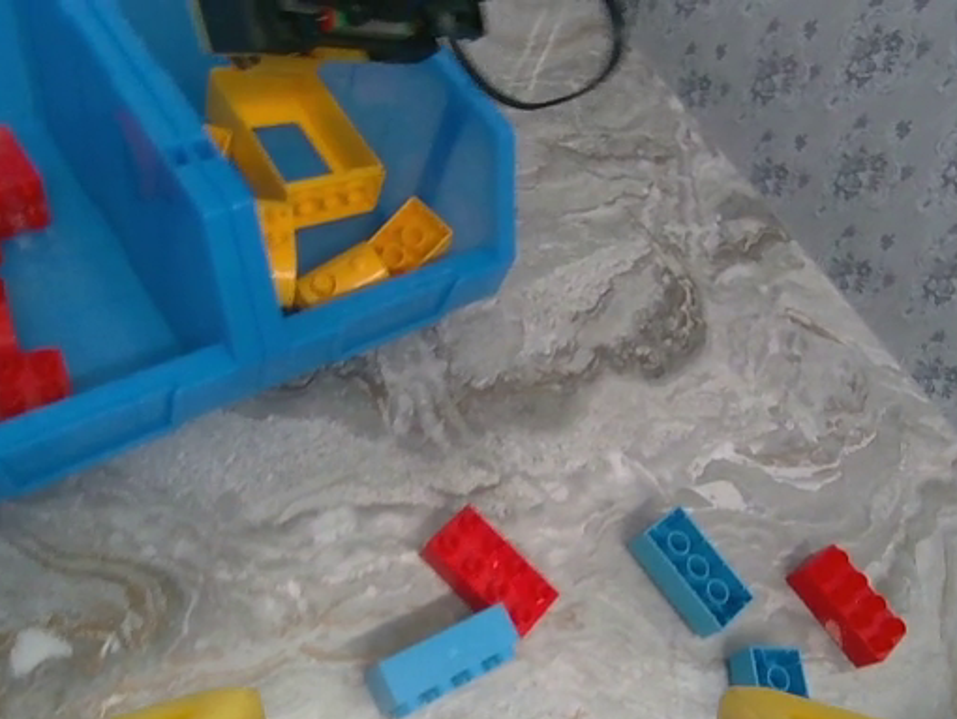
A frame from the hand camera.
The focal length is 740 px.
The actual length of the light-blue brick located at column 443, row 661 is close to 0.067 m.
Measured across, the light-blue brick located at column 443, row 661 comes to 0.025 m.
The estimated distance from the light-blue brick located at column 443, row 661 to the worktop located at column 715, row 338 is 0.311 m.
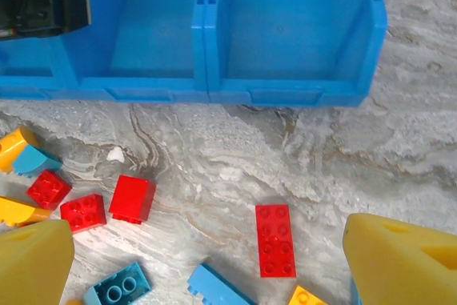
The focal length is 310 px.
Measured across, the flat red brick located at column 276, row 240 comes to 0.032 m.
The estimated distance from the red cube located at column 132, row 198 to the flat red brick located at column 276, row 240 is 0.142 m.
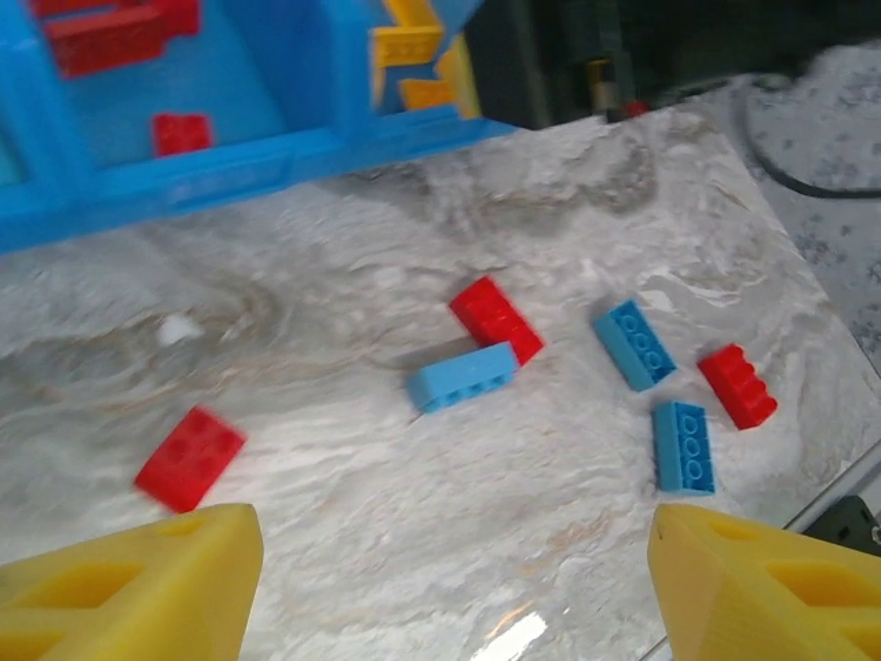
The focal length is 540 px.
Measured across, the red brick located at column 190, row 456 comes to 0.032 m.
The estimated distance from the red brick located at column 190, row 456 to the light blue brick located at column 463, row 378 is 0.151 m.
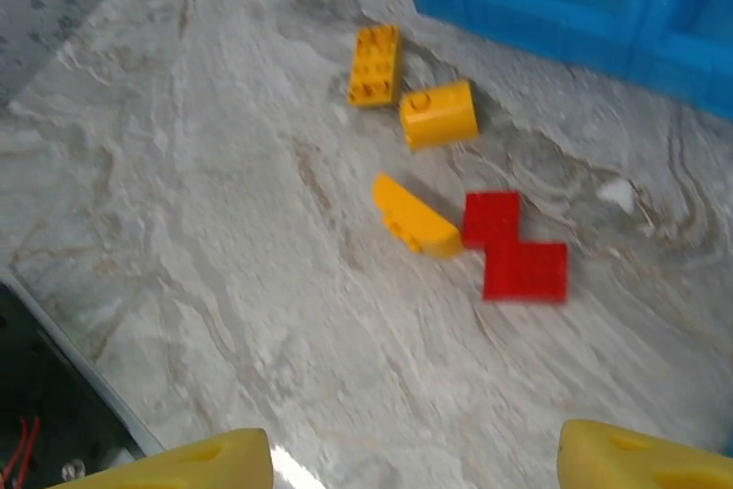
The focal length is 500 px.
Measured across, the orange wedge located at column 416, row 217 comes to 0.026 m.
The estimated distance from the red brick located at column 515, row 249 to the orange wedge located at column 416, row 217 is 0.059 m.
